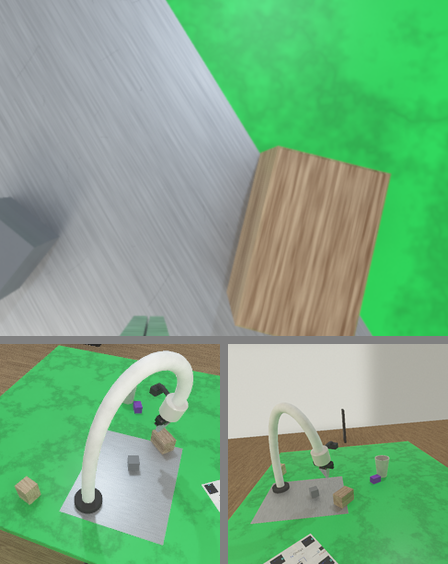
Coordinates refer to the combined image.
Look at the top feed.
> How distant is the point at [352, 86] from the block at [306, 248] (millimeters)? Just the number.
112
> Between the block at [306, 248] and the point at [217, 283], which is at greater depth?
point at [217, 283]
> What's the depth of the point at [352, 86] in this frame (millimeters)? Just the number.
250
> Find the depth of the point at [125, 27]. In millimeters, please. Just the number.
241
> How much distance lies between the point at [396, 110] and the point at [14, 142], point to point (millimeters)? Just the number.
230
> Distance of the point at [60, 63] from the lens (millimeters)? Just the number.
238
